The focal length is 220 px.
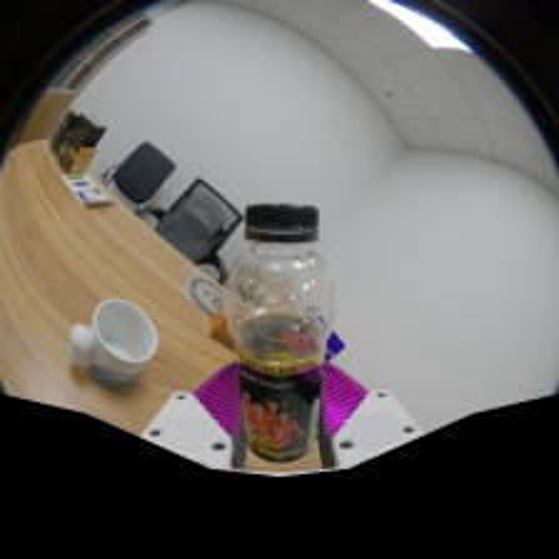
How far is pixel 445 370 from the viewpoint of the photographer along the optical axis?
1.896ft

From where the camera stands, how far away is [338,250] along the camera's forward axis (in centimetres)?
155.3

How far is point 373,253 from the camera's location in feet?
4.166

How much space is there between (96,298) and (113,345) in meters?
0.107

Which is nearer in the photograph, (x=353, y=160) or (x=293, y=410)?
(x=293, y=410)

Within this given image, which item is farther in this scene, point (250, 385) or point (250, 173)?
point (250, 173)

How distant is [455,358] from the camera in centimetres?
57.2

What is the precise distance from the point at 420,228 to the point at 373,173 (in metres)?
0.948

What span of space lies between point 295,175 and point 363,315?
119.1cm

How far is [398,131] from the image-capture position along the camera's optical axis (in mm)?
1569

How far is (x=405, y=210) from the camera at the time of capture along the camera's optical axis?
1.256 meters

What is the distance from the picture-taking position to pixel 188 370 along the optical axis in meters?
0.339

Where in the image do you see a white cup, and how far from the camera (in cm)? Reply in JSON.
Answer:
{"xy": [118, 335], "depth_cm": 22.7}

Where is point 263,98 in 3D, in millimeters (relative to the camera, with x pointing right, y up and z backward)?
(-139, 1416, -1266)

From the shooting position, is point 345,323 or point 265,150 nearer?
point 345,323

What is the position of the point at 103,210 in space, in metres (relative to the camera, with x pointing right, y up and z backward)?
(-0.477, 0.181, -0.413)

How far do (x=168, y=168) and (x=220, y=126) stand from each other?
1.718 feet

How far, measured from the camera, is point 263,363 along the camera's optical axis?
0.093m

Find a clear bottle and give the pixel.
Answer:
(278, 320)

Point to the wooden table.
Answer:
[76,263]
